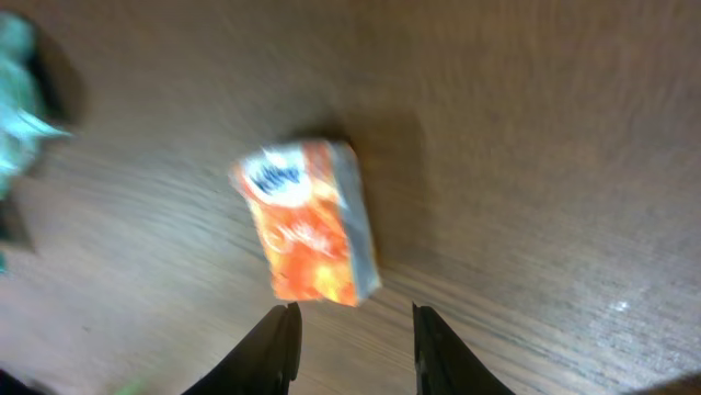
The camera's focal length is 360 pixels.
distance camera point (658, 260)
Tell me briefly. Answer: From the lens, point (658, 260) is about 5.1 inches away.
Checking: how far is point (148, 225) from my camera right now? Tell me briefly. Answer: The range from the camera to point (148, 225) is 9.3 inches.
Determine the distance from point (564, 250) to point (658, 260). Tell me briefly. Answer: The distance of point (564, 250) from point (658, 260) is about 1.2 inches.
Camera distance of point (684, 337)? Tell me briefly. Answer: Looking through the camera, point (684, 337) is about 5.3 inches away.
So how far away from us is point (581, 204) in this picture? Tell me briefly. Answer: Point (581, 204) sits 5.3 inches from the camera.
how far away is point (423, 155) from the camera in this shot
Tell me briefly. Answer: The camera sees point (423, 155) at a depth of 5.9 inches.
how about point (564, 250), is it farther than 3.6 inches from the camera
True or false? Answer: true
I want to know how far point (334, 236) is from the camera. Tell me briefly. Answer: Point (334, 236) has a depth from the camera of 5.8 inches.
